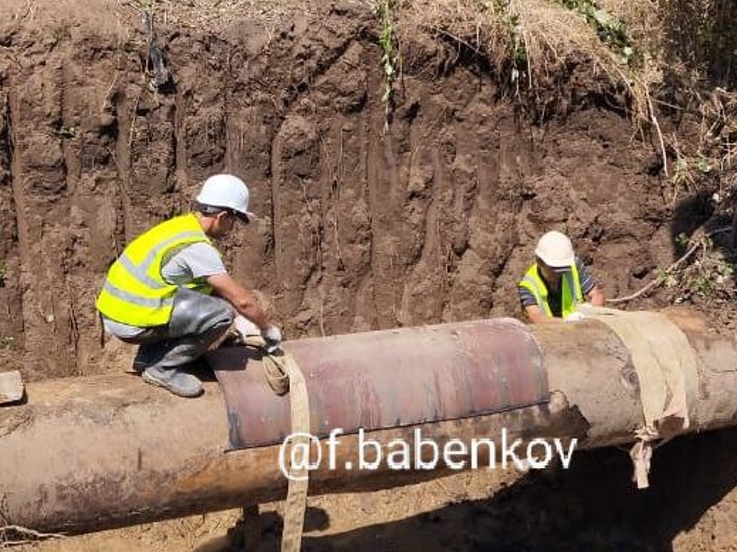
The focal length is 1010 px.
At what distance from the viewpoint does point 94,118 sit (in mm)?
6151

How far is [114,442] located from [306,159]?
2.67 meters

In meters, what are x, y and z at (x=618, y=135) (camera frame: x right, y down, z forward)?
(1.76, -0.99, 7.10)

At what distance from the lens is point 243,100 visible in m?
6.46

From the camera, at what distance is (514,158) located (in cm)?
713

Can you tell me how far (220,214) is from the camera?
478cm

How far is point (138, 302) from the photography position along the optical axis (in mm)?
4626

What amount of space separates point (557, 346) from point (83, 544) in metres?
3.11

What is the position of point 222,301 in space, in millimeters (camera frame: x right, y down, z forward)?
(-667, 117, 4646)

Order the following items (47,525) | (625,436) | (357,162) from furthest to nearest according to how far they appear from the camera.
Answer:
(357,162)
(625,436)
(47,525)

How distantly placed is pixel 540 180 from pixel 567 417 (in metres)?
2.35

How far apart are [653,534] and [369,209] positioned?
2.90m

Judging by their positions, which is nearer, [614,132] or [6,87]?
[6,87]

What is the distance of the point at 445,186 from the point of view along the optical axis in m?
6.99

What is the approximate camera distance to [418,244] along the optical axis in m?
6.99

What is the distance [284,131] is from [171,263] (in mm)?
2154

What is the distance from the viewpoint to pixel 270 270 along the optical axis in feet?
22.1

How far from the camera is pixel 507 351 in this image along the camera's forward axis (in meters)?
5.23

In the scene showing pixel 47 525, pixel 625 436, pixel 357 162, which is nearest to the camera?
pixel 47 525

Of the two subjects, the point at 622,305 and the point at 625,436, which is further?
the point at 622,305

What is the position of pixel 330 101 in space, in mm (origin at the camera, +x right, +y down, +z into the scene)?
(-248, -1132, 6614)

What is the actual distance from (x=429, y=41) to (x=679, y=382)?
276 centimetres

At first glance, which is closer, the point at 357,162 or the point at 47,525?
the point at 47,525
